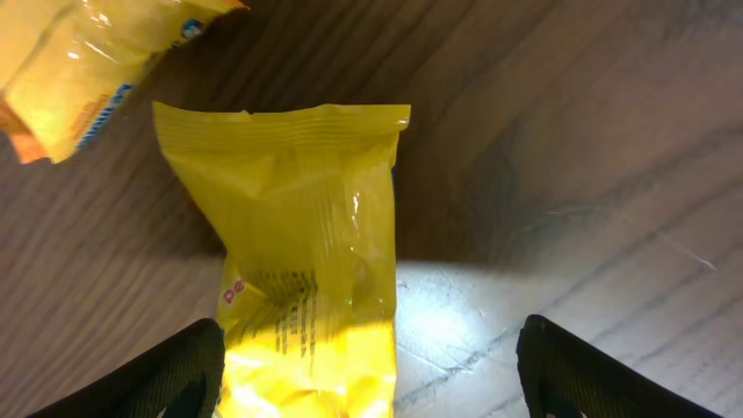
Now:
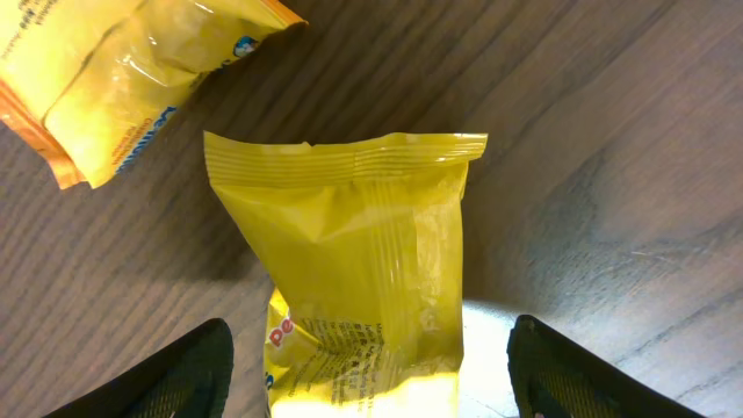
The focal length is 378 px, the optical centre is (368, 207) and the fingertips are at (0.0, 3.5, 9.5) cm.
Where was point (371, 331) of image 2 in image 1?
[307, 278]
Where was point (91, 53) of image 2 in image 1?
[45, 32]
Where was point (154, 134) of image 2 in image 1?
[113, 111]
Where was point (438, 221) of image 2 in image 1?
[369, 184]
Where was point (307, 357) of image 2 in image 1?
[254, 309]
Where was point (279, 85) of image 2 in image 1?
[228, 66]
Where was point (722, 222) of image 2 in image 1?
[618, 183]
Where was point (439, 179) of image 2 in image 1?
[370, 147]
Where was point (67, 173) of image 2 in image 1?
[28, 148]
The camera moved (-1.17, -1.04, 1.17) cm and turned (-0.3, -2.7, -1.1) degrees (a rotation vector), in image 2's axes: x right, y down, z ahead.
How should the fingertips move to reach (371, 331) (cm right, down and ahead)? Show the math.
In image 1: (307, 278)
Lens distortion: small
Without the rotation = (307, 278) rotated by (0.3, 2.7, 1.1) degrees = (324, 274)
Disparity in y = 274 - 331 = -57 px
Pixels from centre = 274 - 207 = 67 px
Depth = (focal length * move down - pixels from centre * move ahead) / disparity = (378 * (-1.04) - 67 * 1.17) / (-57) = (-393.12 - 78.39) / (-57) = -471.51 / (-57) = 8.3 cm
Right of the camera = (x - centre x) * depth / focal length = (371 - 368) * 8.3 / 378 = 0.1 cm
Down from the camera = (y - centre y) * depth / focal length = (331 - 207) * 8.3 / 378 = 2.7 cm
Offset = (right, down, depth) - fingertips = (0.1, 2.7, 8.3) - (0.0, 3.5, 9.5) = (0.1, -0.8, -1.2) cm
Would the fingertips close on that exact spot? maybe
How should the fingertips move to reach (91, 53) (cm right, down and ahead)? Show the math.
In image 1: (45, 32)
Lens distortion: small
Without the rotation = (45, 32) rotated by (0.3, 2.7, 1.1) degrees = (77, 30)
Disparity in y = 30 - 53 = -23 px
Pixels from centre = 30 - 207 = -177 px
Depth = (focal length * move down - pixels from centre * move ahead) / disparity = (378 * (-1.04) - (-177) * 1.17) / (-23) = (-393.12 - (-207.09)) / (-23) = -186.03 / (-23) = 8.1 cm
Right of the camera = (x - centre x) * depth / focal length = (91 - 368) * 8.1 / 378 = -5.9 cm
Down from the camera = (y - centre y) * depth / focal length = (53 - 207) * 8.1 / 378 = -3.3 cm
Offset = (right, down, depth) - fingertips = (-5.9, -3.3, 8.1) - (0.0, 3.5, 9.5) = (-5.9, -6.8, -1.4) cm
Would the fingertips close on that exact spot? no
